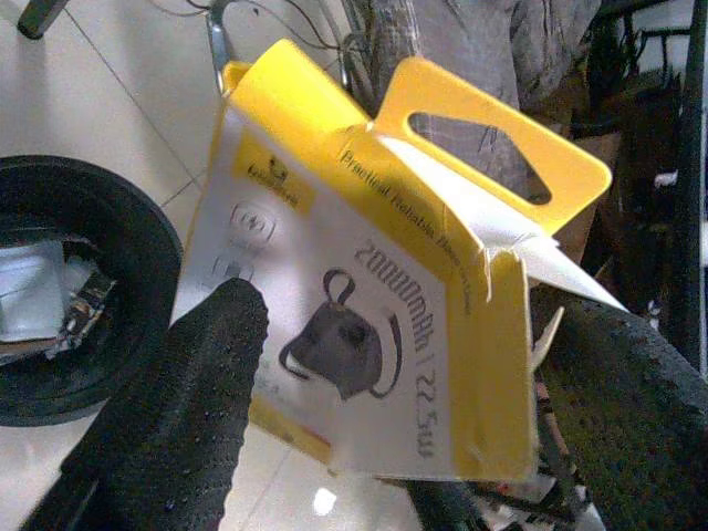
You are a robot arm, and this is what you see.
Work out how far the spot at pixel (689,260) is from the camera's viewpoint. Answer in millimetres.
659 millimetres.
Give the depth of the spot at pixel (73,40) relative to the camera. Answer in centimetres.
66.7 centimetres.
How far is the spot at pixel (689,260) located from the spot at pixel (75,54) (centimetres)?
95.5 centimetres.
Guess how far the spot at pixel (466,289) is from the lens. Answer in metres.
0.096 metres.
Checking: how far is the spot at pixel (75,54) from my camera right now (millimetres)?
669 millimetres.
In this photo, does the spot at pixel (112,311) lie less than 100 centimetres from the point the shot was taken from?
Yes.
